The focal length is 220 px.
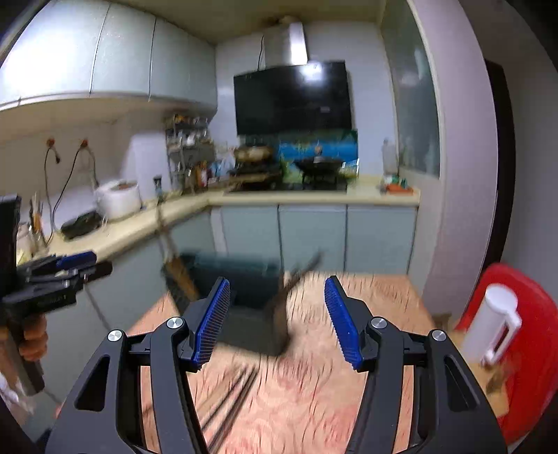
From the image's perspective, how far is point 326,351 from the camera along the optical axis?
32.9cm

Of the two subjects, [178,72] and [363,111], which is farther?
[363,111]

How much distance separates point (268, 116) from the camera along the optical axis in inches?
54.98

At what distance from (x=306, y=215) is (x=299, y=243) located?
0.537 ft

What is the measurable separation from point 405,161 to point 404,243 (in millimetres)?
554

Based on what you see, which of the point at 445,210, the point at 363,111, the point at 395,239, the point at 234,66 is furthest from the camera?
the point at 234,66

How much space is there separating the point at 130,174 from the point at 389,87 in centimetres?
190.4

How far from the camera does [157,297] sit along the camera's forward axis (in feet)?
2.849

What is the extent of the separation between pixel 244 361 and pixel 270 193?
969 millimetres

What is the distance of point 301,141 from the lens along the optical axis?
1.508 m

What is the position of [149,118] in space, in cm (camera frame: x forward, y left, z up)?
(112.0, 86.6, 74.5)

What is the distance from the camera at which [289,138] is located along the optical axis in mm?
1524

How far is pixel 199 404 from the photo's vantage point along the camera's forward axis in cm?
23.0

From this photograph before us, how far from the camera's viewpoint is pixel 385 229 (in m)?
1.014

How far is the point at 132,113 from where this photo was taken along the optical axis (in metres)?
0.987

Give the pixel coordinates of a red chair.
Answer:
(533, 345)

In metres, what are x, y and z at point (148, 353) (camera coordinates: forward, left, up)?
(0.060, 0.049, -0.047)

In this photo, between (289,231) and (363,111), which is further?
(363,111)
